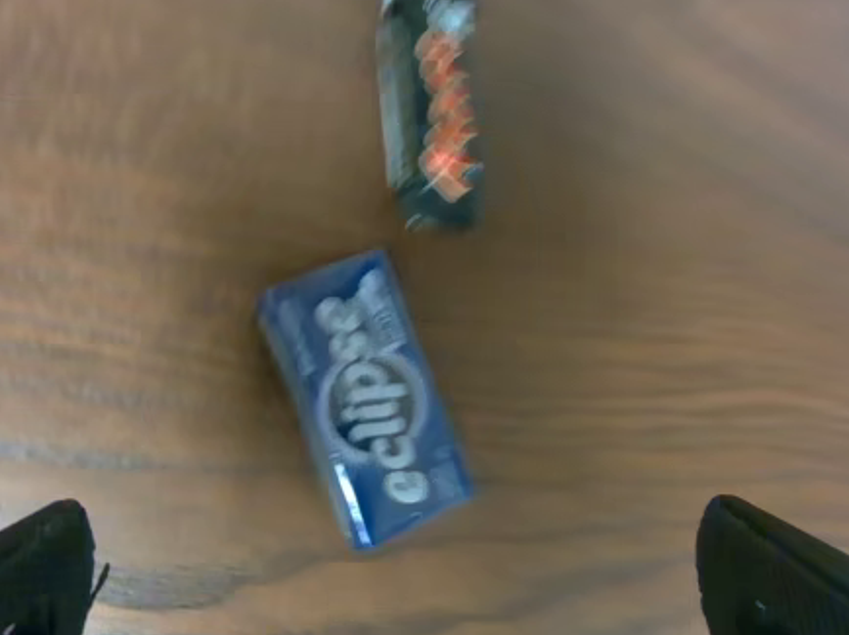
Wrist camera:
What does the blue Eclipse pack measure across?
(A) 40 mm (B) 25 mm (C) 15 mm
(A)
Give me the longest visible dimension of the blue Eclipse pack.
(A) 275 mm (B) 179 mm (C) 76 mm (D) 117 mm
(C)
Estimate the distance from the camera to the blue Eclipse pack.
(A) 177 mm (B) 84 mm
(A)
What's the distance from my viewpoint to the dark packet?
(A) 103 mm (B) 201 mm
(B)
